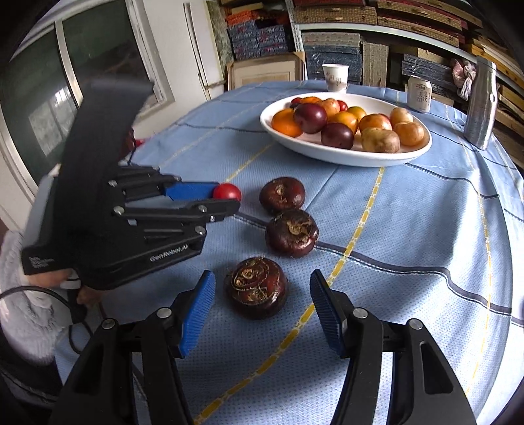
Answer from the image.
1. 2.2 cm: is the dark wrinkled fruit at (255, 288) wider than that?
yes
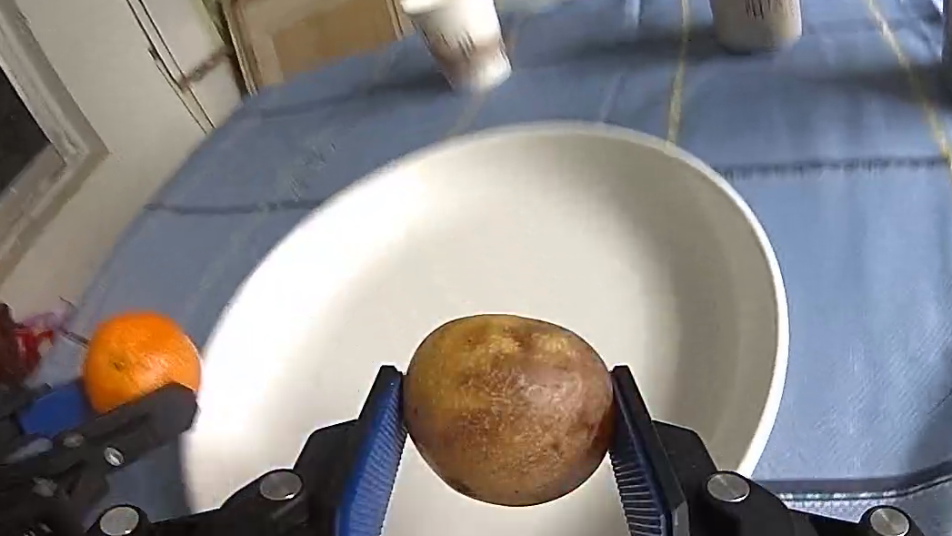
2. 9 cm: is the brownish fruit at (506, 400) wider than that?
no
